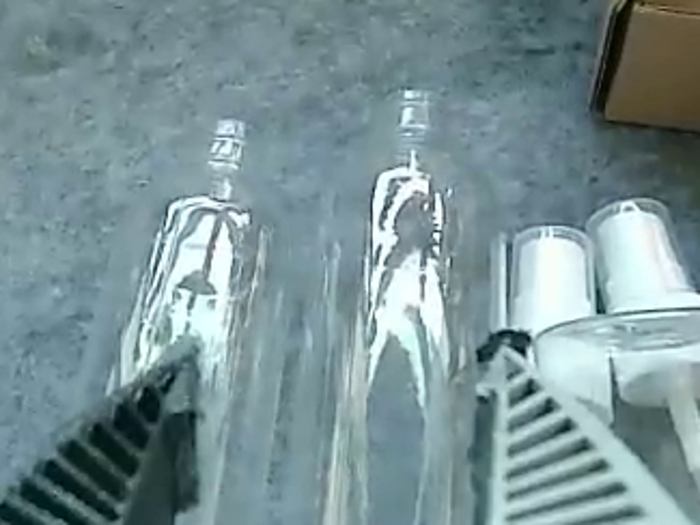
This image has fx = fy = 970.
From the camera's viewpoint, is the spot at pixel (593, 39) closer in than the spot at pixel (558, 521)? Yes or no?
Answer: no
what depth is the spot at pixel (207, 134) at
Give it in centimetres. No need to be exact. Say it as you would aloud.
Answer: twenty-six centimetres
Is it more than 10 centimetres from the camera to the spot at pixel (636, 162)? Yes or no?
Answer: yes
In this image, is the spot at pixel (188, 429) over 30 centimetres away from the camera? Yes or no?
Answer: no
Which object lies further away from the lens, the spot at pixel (490, 44) or the spot at pixel (569, 285)?
Answer: the spot at pixel (490, 44)
